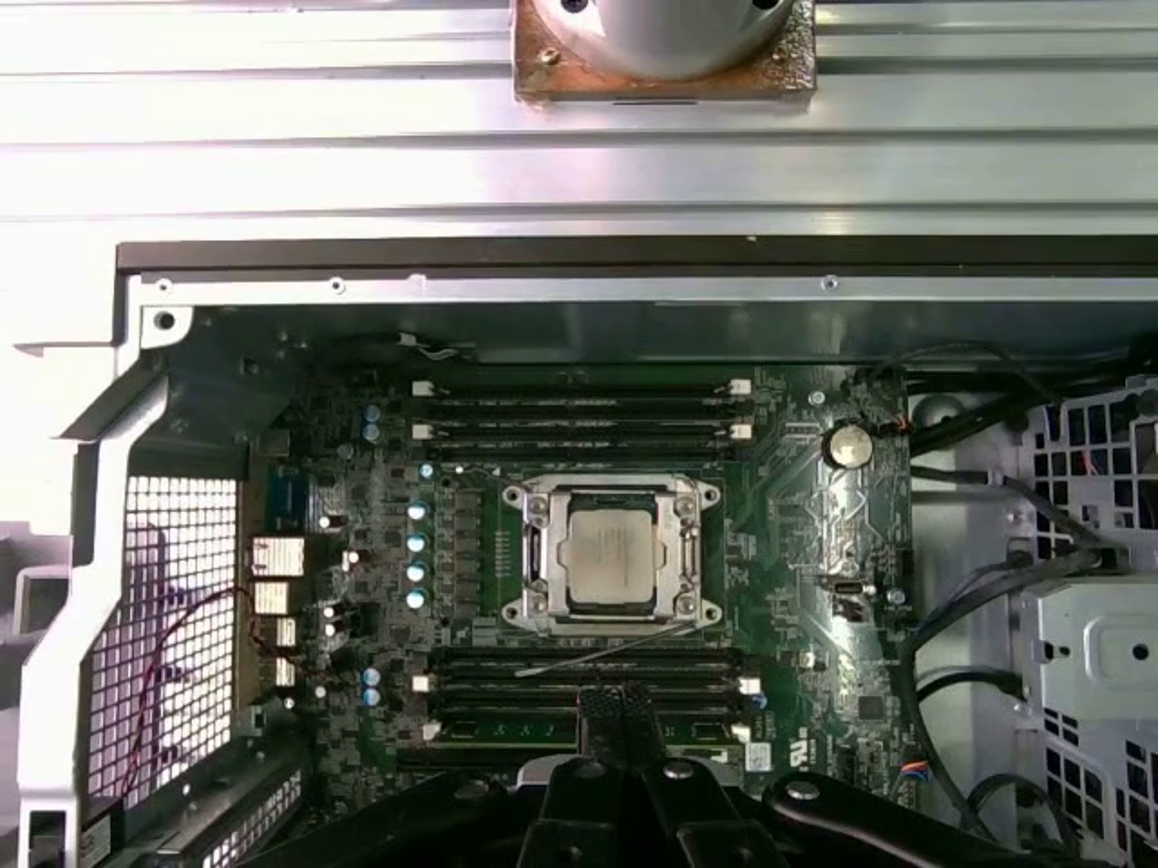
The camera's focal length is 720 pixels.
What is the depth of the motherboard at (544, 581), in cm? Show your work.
Actual size: about 28.6 cm
Opposite edges: (296, 592), (910, 567)
Apparent size = sqrt((910 - 296)^2 + (592 - 567)^2) = 615 px
Depth = focal length * actual size / apparent size = 720 * 28.6 / 615 = 33.5 cm
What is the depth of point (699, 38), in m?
0.35
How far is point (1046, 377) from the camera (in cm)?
33.6
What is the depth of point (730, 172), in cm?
37.9
